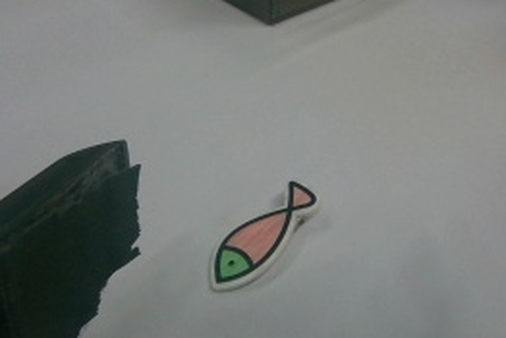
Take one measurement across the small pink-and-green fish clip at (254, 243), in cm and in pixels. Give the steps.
True size: about 5.6 cm
Edges: (211, 287), (308, 190)
Size in the image = sqrt((308 - 211)^2 + (287 - 190)^2) = 137 px
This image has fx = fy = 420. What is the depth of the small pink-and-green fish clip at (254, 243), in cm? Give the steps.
Depth = focal length * true size / size in the image = 420 * 5.6 / 137 = 17.2 cm
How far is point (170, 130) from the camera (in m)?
0.23
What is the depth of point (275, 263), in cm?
17.1
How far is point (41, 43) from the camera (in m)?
0.28
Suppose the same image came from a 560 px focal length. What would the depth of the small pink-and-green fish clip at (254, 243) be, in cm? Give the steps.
Depth = focal length * true size / size in the image = 560 * 5.6 / 137 = 22.9 cm
